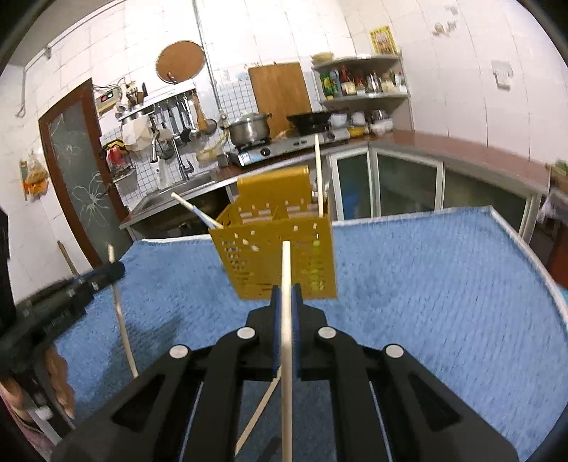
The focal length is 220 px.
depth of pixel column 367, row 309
~0.257 meters
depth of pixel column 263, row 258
~0.273 meters
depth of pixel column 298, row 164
~1.182 meters
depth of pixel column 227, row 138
~1.447 meters
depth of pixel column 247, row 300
~0.320 meters
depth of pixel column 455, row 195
~0.807 meters
